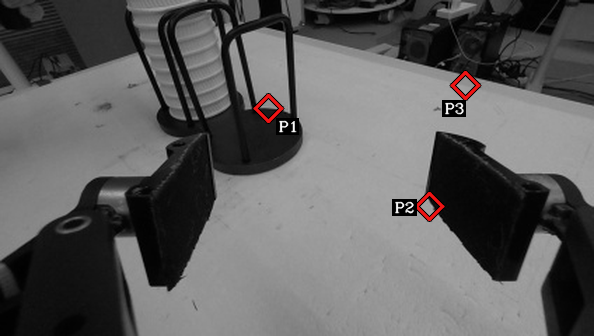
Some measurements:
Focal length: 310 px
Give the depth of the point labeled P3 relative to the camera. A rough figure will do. 0.39 meters
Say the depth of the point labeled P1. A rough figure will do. 0.38 meters
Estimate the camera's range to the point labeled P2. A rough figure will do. 0.24 meters
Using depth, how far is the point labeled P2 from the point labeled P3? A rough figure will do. 0.23 meters
